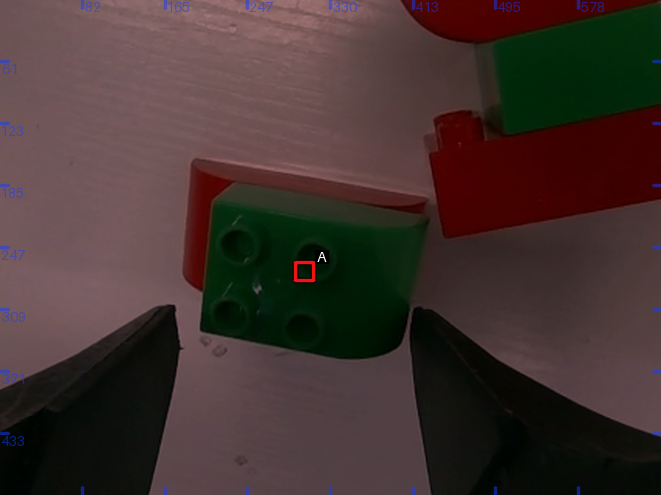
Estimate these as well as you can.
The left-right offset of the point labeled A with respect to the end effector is 4 mm to the right.
